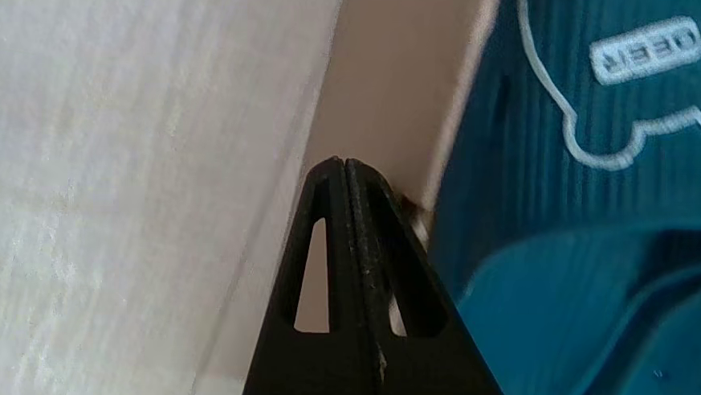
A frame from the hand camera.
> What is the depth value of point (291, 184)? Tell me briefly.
That's 24.2 centimetres.
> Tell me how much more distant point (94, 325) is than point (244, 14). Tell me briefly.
Point (94, 325) is 3.6 centimetres farther back.
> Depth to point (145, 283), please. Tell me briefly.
24.4 centimetres from the camera.
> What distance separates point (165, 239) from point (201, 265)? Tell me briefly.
2.2 centimetres or so.
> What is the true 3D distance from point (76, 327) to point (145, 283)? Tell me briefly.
About 4.2 centimetres.
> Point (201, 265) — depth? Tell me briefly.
Close to 24.7 centimetres.
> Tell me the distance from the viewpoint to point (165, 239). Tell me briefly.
Somewhere near 23.8 centimetres.
